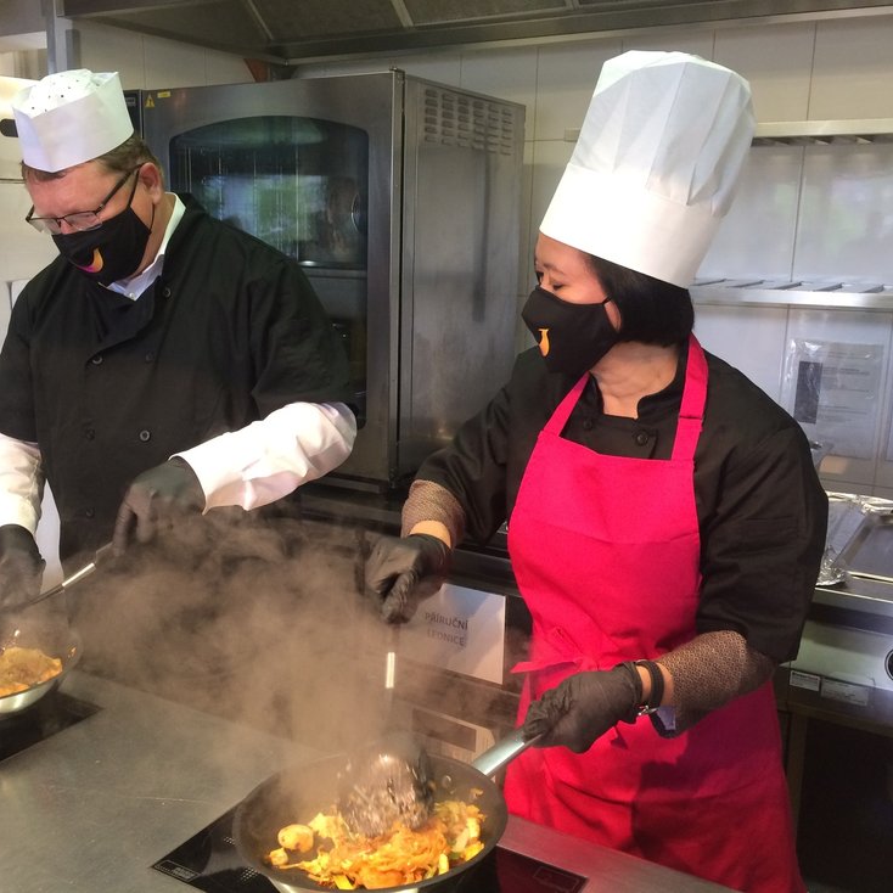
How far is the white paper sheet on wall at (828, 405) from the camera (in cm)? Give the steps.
Edge pixels: (835, 341), (835, 456)
Actual span ≈ 27.7 cm
Apparent span = 456 − 341 = 115 px
Focal length ≈ 1010 px
Distance from the camera = focal length × actual span ÷ apparent span = 1010 × 27.7 ÷ 115 = 243.3 cm
